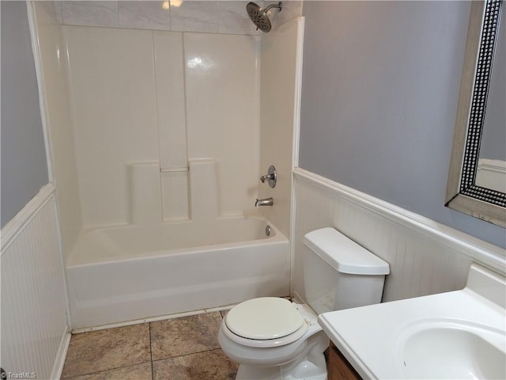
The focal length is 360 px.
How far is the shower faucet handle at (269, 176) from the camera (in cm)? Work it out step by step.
Edge pixels: (271, 165), (272, 188)
True span ≈ 16.8 cm
Apparent span = sqrt((272 - 271)^2 + (188 - 165)^2) = 23 px
Distance from the camera = focal length * true span / apparent span = 360 * 16.8 / 23 = 263.0 cm
